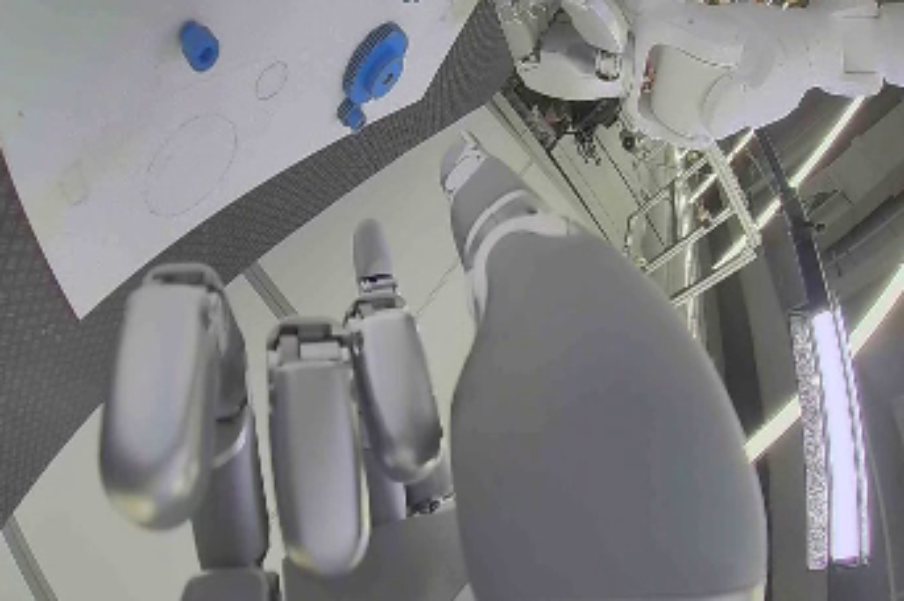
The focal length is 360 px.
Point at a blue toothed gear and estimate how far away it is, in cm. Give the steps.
Location: (372, 69)
Edges: (349, 101), (402, 29)
Size in the image = √((402 − 349)² + (101 − 29)²) = 89 px
Actual size ≈ 6.3 cm
Distance from the camera = focal length × actual size / size in the image = 360 × 6.3 / 89 = 25.5 cm
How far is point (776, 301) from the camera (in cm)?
214.9
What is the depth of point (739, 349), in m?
2.299
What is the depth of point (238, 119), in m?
0.181
